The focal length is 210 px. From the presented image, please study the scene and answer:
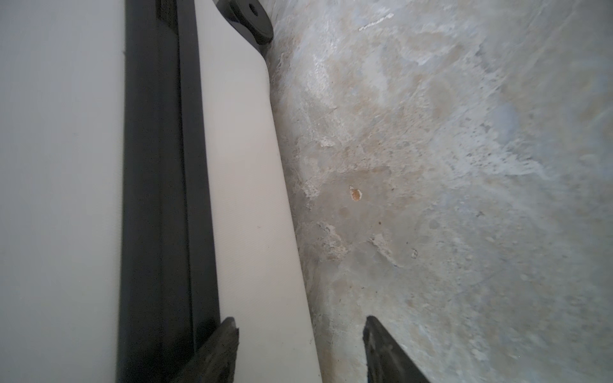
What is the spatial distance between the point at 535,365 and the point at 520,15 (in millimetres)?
163

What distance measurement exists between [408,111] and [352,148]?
4.4cm

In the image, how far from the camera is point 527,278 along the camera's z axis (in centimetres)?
10.1

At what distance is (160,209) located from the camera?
3.41 inches

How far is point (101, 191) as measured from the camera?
7.6 centimetres

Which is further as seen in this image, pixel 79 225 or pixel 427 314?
pixel 427 314

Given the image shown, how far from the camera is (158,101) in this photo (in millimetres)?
95

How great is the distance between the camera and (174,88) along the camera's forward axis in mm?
104

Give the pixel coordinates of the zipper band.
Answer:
(156,199)

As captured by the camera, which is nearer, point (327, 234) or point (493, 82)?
point (493, 82)

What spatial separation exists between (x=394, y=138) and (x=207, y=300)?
14.6 centimetres

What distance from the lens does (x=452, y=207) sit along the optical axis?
124mm

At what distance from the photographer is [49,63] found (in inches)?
2.95

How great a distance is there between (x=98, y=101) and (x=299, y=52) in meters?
0.196

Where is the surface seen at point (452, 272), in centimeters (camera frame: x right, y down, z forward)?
(8.8, 3.4, 12.0)

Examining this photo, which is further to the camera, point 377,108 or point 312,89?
point 312,89

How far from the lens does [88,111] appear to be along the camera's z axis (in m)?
0.078

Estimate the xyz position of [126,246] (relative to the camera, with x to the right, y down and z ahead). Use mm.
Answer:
(-60, 13, 76)
